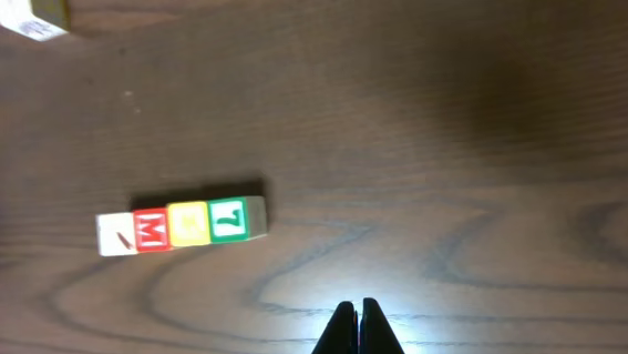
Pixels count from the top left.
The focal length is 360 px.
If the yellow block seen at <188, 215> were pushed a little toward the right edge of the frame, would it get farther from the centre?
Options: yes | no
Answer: no
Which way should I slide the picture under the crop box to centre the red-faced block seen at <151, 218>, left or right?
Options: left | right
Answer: right
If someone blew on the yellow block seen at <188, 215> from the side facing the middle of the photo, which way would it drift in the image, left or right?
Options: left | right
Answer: left
